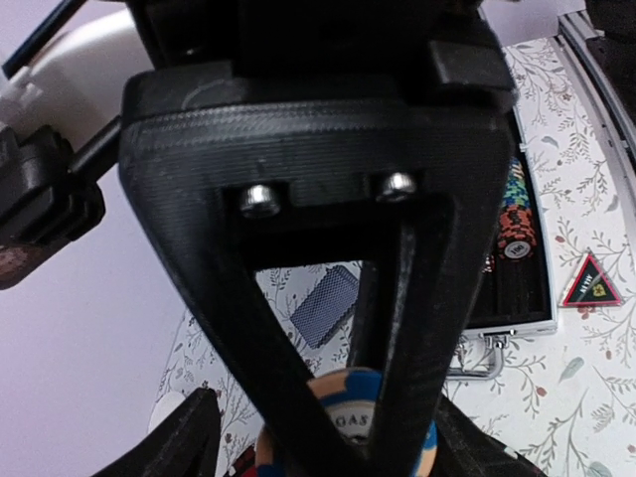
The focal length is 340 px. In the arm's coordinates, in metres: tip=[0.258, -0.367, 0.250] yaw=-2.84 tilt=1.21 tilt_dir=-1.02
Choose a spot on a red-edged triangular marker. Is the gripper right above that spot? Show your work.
Red-edged triangular marker: at (590, 288)
Where the gripper would land: (468, 433)
Error right in the picture ≈ 0.146 m
Error up in the picture ≈ 0.094 m
Picture right, in the arm's axes = (cos(yaw), sin(yaw)) = (cos(-2.84), sin(-2.84)) = (-0.955, -0.297)
Picture up, in the arm's axes = (-sin(yaw), cos(yaw)) = (0.297, -0.955)
Move = error right * picture right + error up * picture up = 0.146 * (-0.955, -0.297) + 0.094 * (0.297, -0.955) = (-0.112, -0.133) m
New position = tip + move = (0.258, -0.367) + (-0.112, -0.133) = (0.146, -0.500) m
Length of the move = sqrt((-0.112)^2 + (-0.133)^2) = 0.174 m
Lined up (within 0.02 m)? 0.174 >= 0.02, so no
